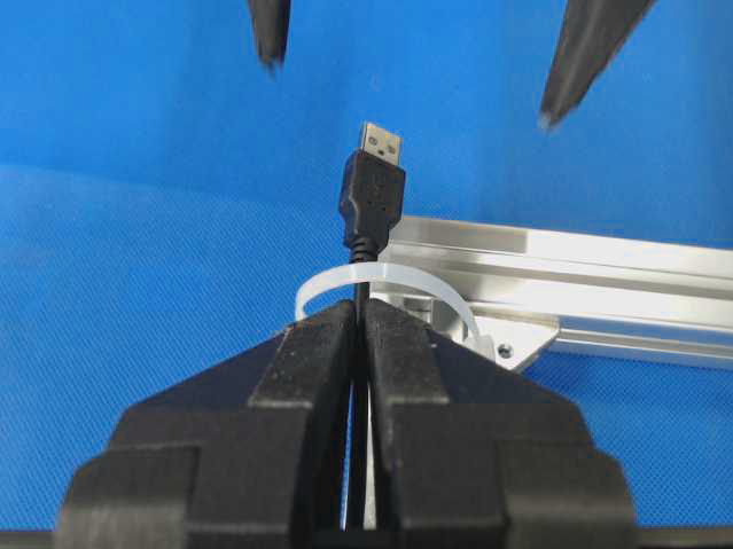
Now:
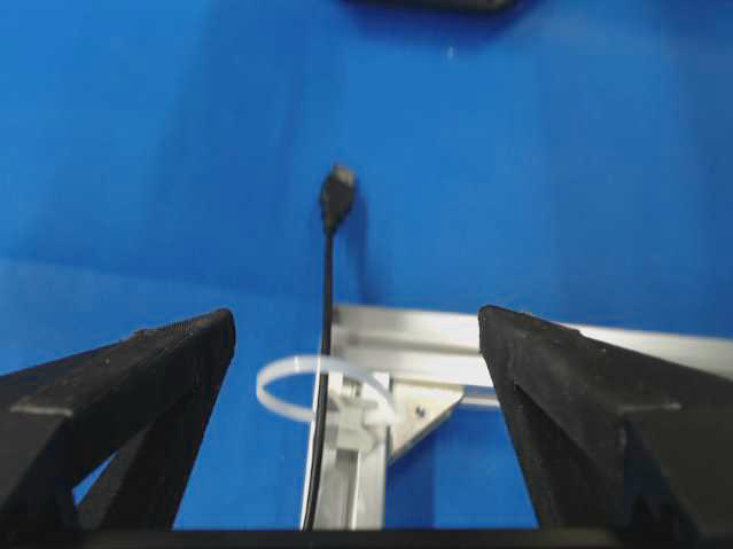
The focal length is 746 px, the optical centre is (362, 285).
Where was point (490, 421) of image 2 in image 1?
[591, 366]
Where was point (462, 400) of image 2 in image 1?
[557, 338]
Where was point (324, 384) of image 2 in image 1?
hidden
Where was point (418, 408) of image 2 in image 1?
[501, 346]
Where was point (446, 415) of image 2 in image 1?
[534, 358]
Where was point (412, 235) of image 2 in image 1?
[480, 140]
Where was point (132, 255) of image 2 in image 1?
[133, 163]
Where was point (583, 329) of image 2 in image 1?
[710, 249]
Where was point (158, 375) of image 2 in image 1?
on the gripper
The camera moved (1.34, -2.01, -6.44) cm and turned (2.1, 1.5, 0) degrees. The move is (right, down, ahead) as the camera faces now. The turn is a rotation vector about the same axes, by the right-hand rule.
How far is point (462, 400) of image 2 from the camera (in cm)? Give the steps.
Same point in image 1: (557, 338)
Lens distortion: small
Corrected for the turn = (557, 338) rotated by (-2.1, -1.5, 0) degrees = (537, 365)
Disparity in x = 537 − 462 = 75 px
Pixels from centre = 537 − 362 = 175 px
Depth = (focal length × move right − pixels from centre × move ahead) / disparity = (746 × 1.34 − 175 × (-6.44)) / 75 = (999.64 − (-1127)) / 75 = 2126.64 / 75 = 28.4 cm
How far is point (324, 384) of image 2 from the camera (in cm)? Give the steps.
Same point in image 1: hidden, so can't triangulate
Estimated depth ≈ 27.0 cm
